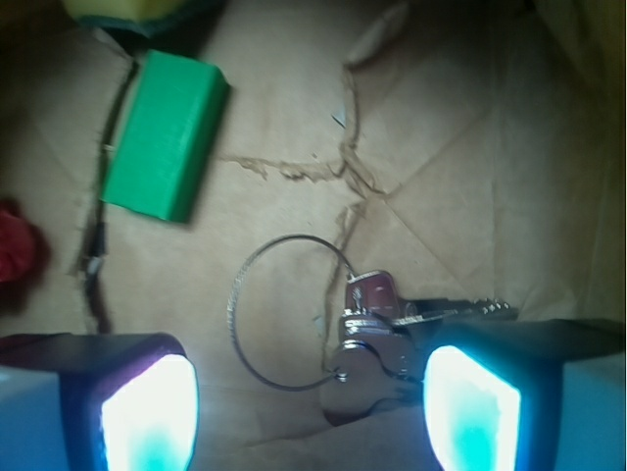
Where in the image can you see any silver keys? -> (392, 339)
